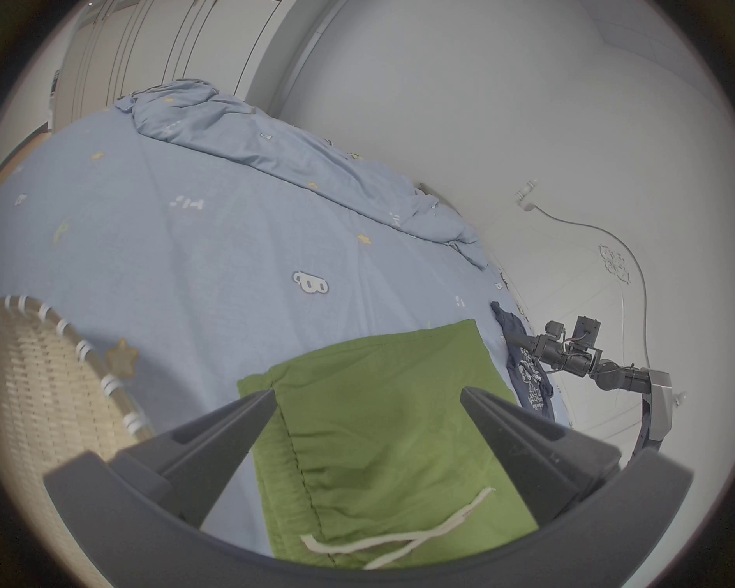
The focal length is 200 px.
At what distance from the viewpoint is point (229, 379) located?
151mm

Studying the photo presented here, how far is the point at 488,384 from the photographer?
0.324 metres

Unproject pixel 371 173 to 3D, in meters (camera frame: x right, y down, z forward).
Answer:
(0.011, -0.384, 0.583)

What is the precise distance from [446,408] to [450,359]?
89 millimetres

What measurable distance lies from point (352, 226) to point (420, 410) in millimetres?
369

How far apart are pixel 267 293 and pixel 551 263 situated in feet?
4.072

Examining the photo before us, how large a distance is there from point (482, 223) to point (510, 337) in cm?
103.2

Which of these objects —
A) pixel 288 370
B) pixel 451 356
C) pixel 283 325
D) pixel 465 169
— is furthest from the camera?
pixel 465 169

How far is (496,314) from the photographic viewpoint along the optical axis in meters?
0.630

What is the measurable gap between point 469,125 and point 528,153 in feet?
1.559

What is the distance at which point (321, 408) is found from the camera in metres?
0.164

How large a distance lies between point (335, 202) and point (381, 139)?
111.7 centimetres

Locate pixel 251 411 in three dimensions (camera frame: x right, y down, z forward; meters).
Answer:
(-0.049, 0.050, 0.071)

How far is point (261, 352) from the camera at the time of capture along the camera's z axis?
18.2cm

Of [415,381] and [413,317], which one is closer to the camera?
[415,381]

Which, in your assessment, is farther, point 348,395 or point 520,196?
point 520,196

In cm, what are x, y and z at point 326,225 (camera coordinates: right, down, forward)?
(-7.8, -13.3, 37.4)

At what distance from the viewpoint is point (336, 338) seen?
0.794 ft

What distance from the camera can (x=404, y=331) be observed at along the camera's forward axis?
320 mm

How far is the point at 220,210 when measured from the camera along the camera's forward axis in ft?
0.816

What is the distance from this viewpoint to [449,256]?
27.16 inches

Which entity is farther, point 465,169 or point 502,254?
point 465,169

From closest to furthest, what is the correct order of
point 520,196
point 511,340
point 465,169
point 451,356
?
point 451,356 → point 511,340 → point 520,196 → point 465,169
